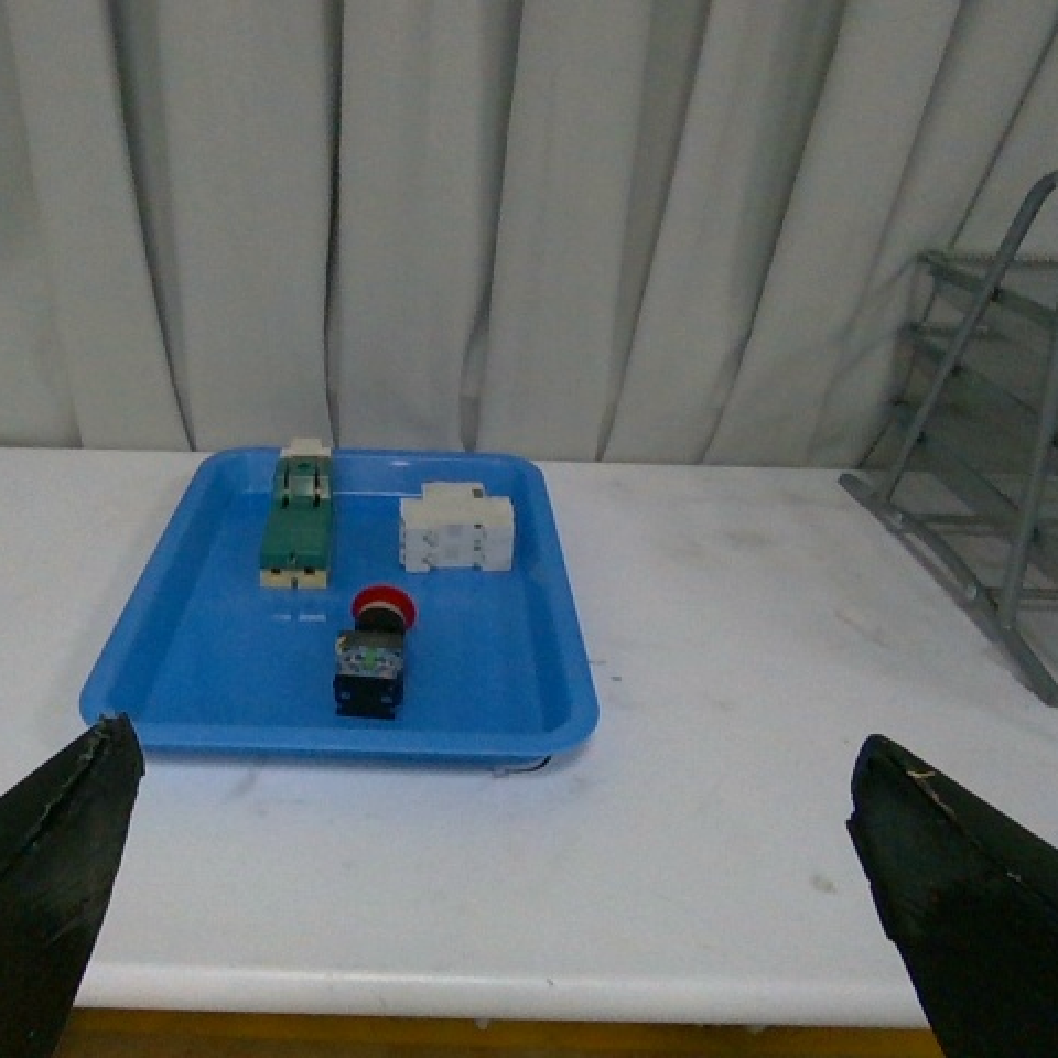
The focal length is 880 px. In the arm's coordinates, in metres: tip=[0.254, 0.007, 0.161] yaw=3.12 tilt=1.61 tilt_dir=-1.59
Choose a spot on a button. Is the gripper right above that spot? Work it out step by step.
Button: at (378, 646)
Spot straight below the gripper: below the picture
Gap right in the picture ≈ -0.018 m
Gap up in the picture ≈ 0.317 m
Picture right, in the arm's axes = (cos(yaw), sin(yaw)) = (cos(3.12), sin(3.12)) = (-1.000, 0.022)
Picture up, in the arm's axes = (-sin(yaw), cos(yaw)) = (-0.022, -1.000)
Move = gap right × picture right + gap up × picture up = -0.018 × (-1.000, 0.022) + 0.317 × (-0.022, -1.000) = (0.011, -0.317) m
Target = tip + move = (0.254, 0.007) + (0.011, -0.317) = (0.265, -0.310) m
Length of the move = √(0.011² + (-0.317)²) = 0.317 m
Lined up (within 0.02 m)? 0.317 ≥ 0.02, so no
